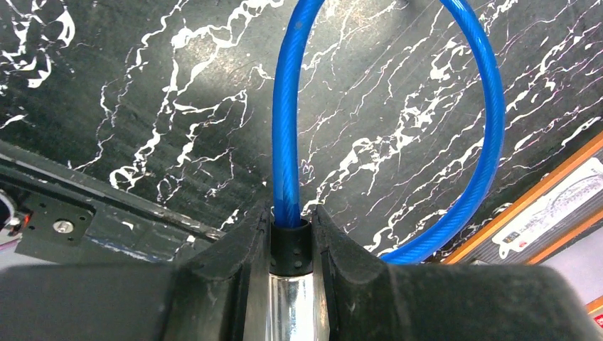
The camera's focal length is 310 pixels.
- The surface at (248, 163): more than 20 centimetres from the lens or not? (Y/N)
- Y
